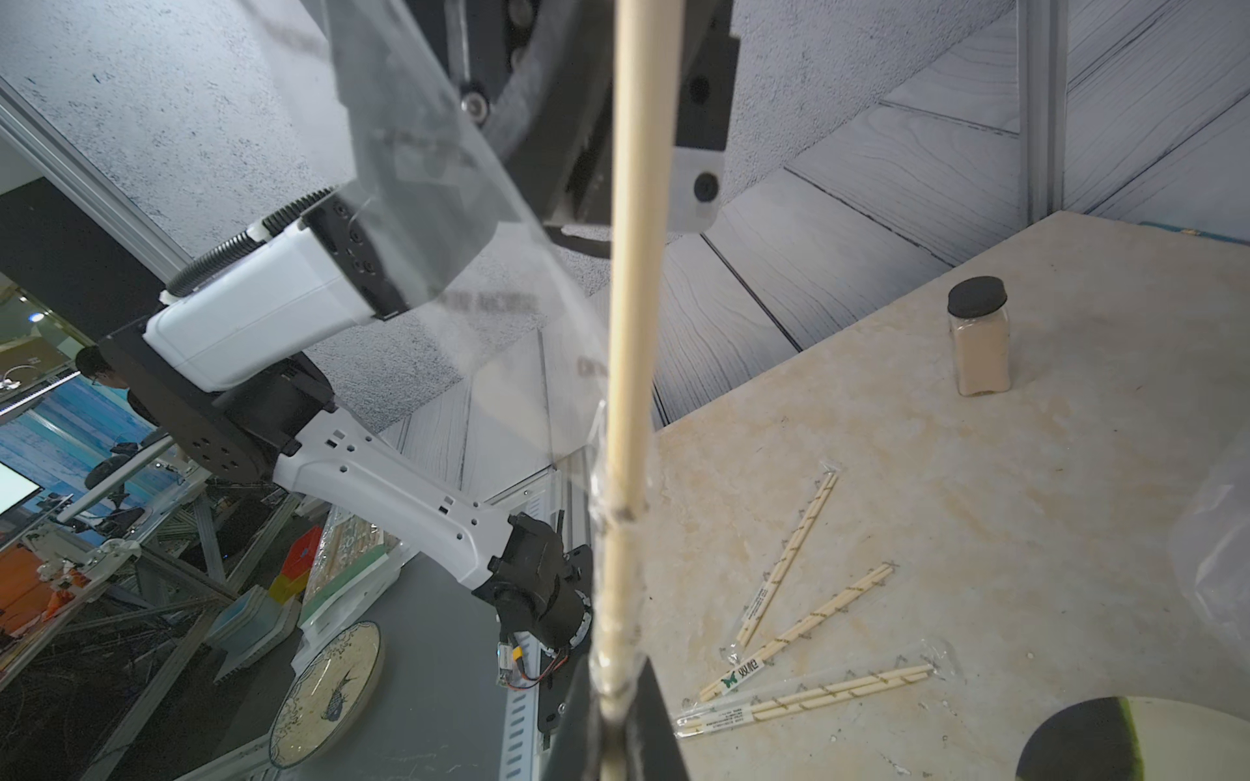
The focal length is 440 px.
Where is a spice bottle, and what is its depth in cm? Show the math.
Pixel: (978, 297)
Edges: (975, 277), (985, 393)
Size in the image = sqrt((985 - 975)**2 + (393 - 277)**2) = 116 px
Physical size ~ 10.7 cm
Depth = focal length * physical size / size in the image = 440 * 10.7 / 116 = 40.6 cm
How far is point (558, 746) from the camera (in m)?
0.068
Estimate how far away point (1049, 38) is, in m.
0.483
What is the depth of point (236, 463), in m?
0.322
